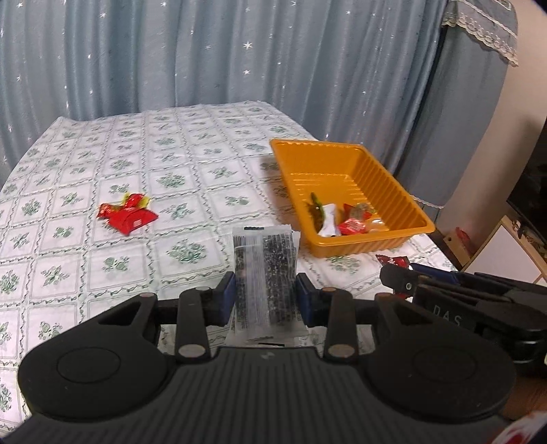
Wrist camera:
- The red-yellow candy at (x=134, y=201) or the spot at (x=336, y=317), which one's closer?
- That's the spot at (x=336, y=317).
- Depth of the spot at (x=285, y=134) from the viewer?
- 26 inches.
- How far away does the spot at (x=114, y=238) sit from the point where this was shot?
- I'd estimate 13 inches.
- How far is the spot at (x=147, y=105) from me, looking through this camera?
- The depth is 29 inches.
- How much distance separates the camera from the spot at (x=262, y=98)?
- Maybe 35 inches.
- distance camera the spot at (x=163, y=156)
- About 20 inches.
